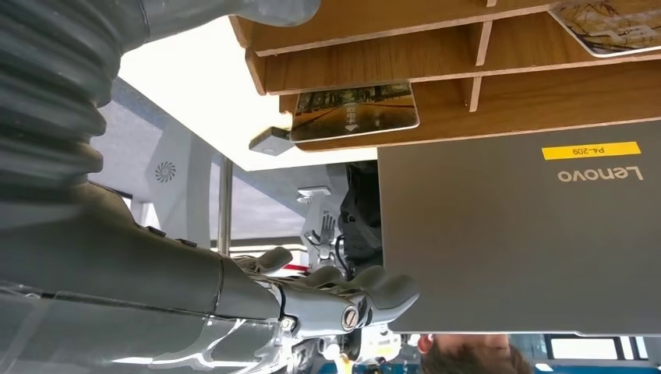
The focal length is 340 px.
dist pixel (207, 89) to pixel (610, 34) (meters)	0.36
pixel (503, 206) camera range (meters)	0.28
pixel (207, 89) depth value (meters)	0.38
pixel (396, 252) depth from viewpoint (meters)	0.28
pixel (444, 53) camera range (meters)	0.16
